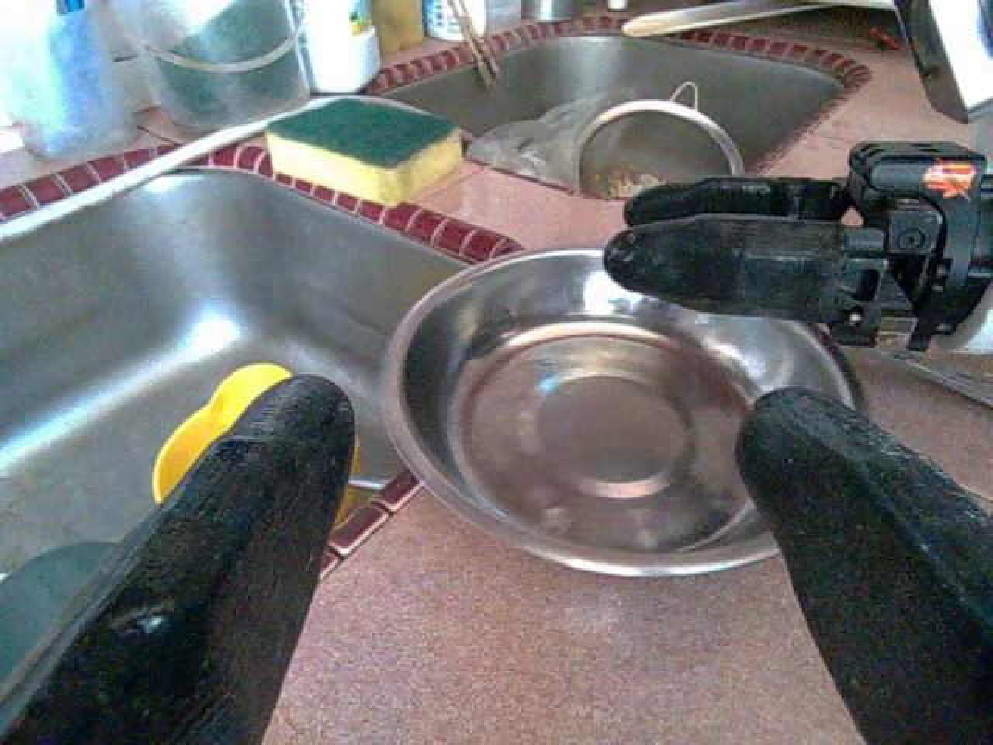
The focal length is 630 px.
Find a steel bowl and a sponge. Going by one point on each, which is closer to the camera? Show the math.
Steel bowl: pixel (567, 407), depth ≈ 22.2 cm
Sponge: pixel (374, 151), depth ≈ 34.4 cm
Comparison: 22.2 < 34.4
Answer: steel bowl
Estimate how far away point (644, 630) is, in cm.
16.1
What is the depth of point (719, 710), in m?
0.146
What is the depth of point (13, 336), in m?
0.370
